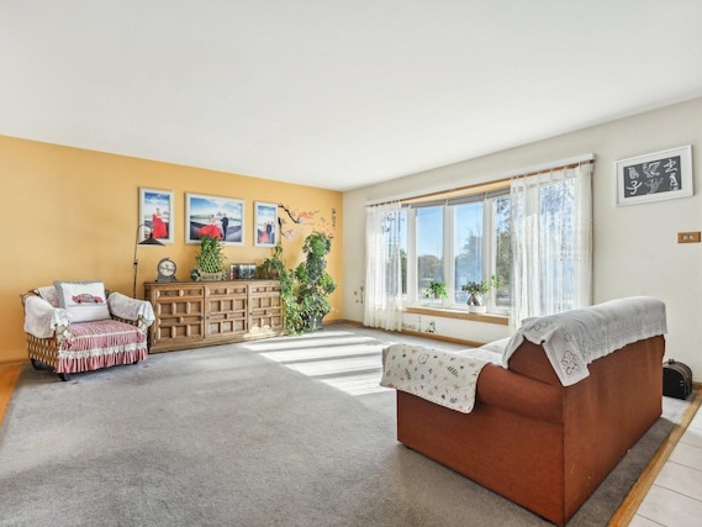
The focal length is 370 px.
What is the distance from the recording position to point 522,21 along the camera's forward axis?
2.18 metres

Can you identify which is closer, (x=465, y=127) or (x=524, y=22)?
(x=524, y=22)

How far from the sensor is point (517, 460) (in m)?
1.67

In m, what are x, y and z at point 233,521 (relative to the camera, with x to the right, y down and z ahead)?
(-0.50, 1.10, 1.56)

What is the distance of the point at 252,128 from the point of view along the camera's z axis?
3818mm

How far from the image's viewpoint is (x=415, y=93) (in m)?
3.06

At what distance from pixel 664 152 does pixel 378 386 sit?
10.9 feet

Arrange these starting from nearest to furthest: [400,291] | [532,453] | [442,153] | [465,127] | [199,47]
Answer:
[532,453]
[199,47]
[465,127]
[442,153]
[400,291]

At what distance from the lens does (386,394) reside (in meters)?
3.12

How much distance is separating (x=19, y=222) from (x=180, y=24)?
134 inches

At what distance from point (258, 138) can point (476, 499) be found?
3.81 m

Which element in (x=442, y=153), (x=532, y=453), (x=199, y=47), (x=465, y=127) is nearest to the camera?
(x=532, y=453)

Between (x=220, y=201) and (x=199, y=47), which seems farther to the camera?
(x=220, y=201)

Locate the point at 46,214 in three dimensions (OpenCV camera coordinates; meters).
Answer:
(-3.51, -0.57, 4.18)

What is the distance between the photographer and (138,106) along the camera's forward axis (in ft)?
10.7

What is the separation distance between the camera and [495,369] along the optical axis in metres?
1.70

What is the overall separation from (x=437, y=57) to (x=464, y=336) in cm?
362

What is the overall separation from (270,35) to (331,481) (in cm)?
259

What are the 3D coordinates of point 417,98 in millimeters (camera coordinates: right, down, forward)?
(563, -1403, 3147)

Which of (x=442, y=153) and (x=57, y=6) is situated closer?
(x=57, y=6)

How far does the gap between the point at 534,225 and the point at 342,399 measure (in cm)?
290

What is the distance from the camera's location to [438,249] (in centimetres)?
564

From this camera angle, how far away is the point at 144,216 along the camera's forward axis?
4.82 metres
